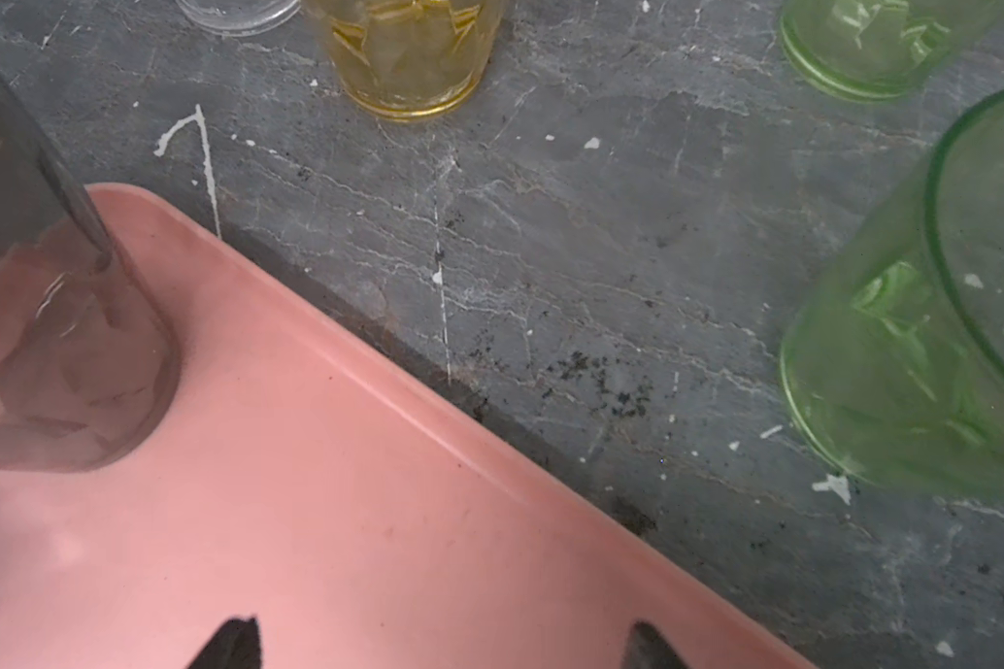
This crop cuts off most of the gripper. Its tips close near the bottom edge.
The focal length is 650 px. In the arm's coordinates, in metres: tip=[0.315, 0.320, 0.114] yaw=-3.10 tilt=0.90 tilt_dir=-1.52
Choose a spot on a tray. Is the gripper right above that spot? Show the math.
Tray: pixel (319, 505)
Spot straight below the gripper: (434, 625)
Gap right in the image ~ -0.035 m
Gap up in the image ~ 0.030 m
Image right, in the arm's axes = (cos(yaw), sin(yaw)) = (cos(-3.10), sin(-3.10)) = (-0.999, -0.042)
Image up, in the arm's axes = (-sin(yaw), cos(yaw)) = (0.042, -0.999)
Move = gap right * image right + gap up * image up = -0.035 * (-0.999, -0.042) + 0.030 * (0.042, -0.999) = (0.036, -0.029) m
Target = tip + move = (0.315, 0.320) + (0.036, -0.029) = (0.351, 0.291) m
Distance to move = sqrt(0.036**2 + (-0.029)**2) = 0.046 m
Lined up (within 0.02 m)? 0.046 >= 0.02, so no
